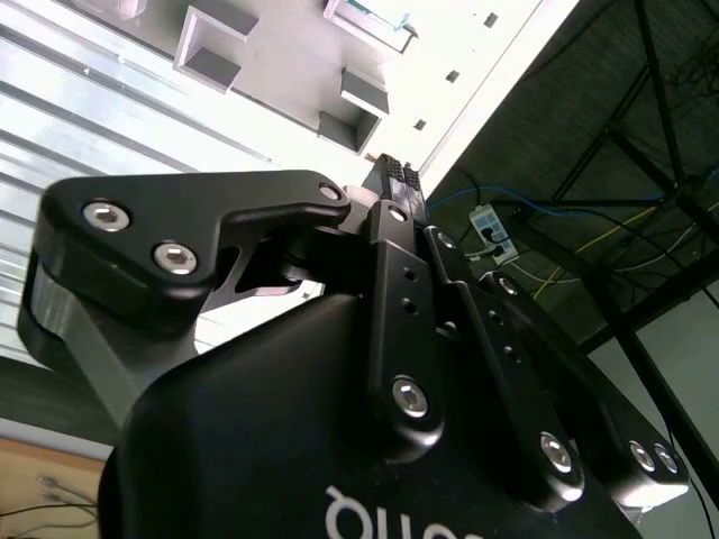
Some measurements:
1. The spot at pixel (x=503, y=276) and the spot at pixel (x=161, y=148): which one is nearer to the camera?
the spot at pixel (x=503, y=276)
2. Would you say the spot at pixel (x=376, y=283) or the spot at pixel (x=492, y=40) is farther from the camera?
the spot at pixel (x=492, y=40)
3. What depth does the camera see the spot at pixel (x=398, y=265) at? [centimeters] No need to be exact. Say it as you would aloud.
ten centimetres
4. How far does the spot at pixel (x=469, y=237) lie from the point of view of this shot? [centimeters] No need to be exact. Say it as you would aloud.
one hundred forty-three centimetres
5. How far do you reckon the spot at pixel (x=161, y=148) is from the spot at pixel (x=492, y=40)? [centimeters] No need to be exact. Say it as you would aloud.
twenty-five centimetres
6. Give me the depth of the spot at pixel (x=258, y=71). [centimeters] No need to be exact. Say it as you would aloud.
thirty centimetres
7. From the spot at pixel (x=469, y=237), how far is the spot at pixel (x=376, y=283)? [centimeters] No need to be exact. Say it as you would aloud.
one hundred thirty-nine centimetres
